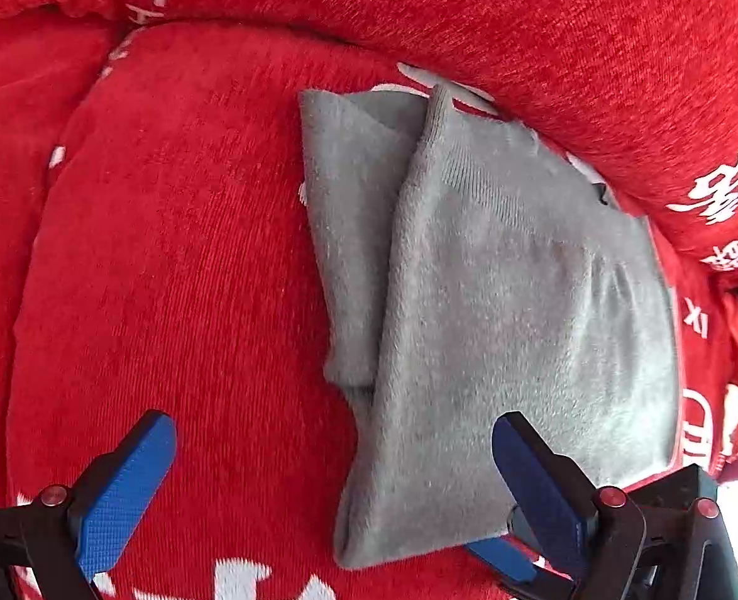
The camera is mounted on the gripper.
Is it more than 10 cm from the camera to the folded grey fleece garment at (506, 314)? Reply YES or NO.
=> YES.
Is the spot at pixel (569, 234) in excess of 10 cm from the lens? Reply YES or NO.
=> YES.
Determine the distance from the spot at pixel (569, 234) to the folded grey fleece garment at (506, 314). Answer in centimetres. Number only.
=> 11.8
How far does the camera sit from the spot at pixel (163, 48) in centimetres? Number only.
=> 18.9
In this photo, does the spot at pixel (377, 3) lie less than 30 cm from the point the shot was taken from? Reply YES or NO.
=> YES.
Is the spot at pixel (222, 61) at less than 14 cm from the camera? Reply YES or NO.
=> NO.
